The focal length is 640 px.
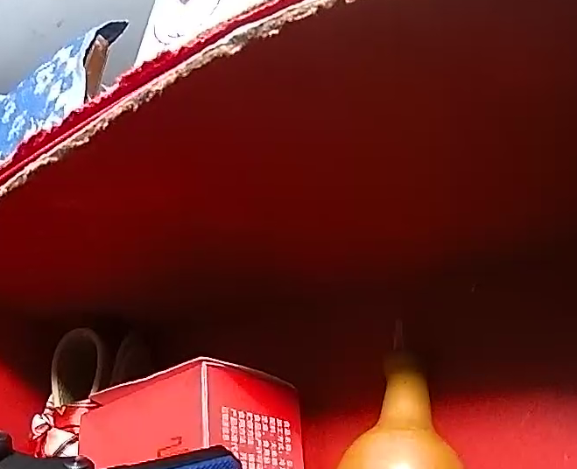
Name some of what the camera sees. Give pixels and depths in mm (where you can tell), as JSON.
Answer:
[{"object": "looped cord", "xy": [80, 367]}, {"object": "orange gourd", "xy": [404, 455], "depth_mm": 168}, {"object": "small red carton", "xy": [202, 420], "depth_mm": 197}]

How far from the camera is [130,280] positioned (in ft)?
0.766

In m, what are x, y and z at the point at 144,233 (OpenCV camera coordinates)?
(-0.045, -0.001, 0.201)

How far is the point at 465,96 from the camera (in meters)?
0.138

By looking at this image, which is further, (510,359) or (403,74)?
(510,359)

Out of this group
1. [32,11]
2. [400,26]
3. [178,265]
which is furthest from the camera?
[32,11]

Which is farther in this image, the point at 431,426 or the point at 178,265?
the point at 178,265

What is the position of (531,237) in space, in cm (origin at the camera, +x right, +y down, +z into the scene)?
(7.5, -0.1, 19.3)

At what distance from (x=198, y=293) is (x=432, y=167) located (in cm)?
11.4

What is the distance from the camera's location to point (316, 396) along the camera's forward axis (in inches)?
9.21

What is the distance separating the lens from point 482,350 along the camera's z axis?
205 mm

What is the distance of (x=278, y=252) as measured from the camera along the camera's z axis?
21.2 cm

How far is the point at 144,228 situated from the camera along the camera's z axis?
20.0cm

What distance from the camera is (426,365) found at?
0.703ft

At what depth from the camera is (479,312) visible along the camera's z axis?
0.693 ft

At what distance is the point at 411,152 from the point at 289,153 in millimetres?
30

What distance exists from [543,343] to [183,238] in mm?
119
